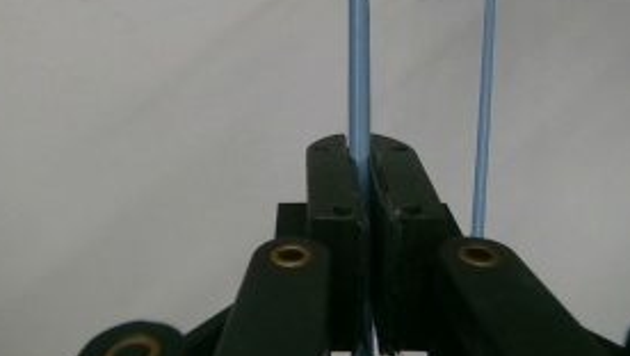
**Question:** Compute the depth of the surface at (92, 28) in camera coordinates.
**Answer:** 29.7 cm

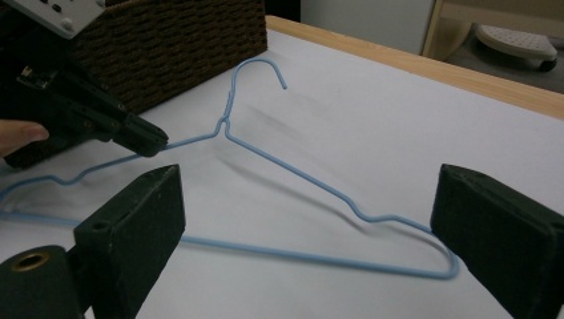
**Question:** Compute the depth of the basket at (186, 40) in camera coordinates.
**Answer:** 37.2 cm

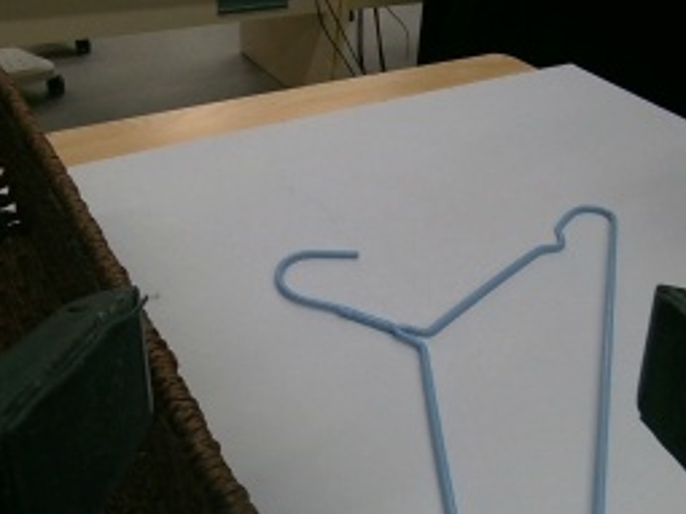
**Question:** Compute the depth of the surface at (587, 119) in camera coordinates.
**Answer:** 58.4 cm

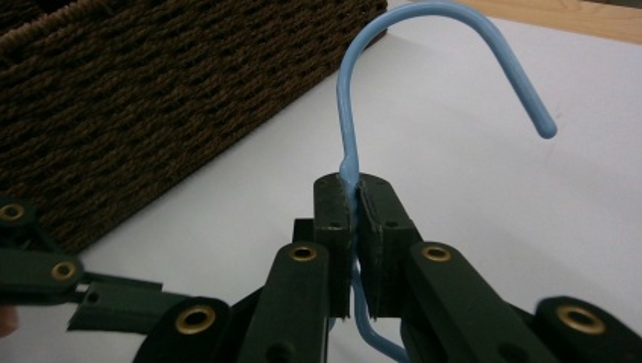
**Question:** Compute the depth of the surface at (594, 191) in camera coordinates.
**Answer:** 17.4 cm

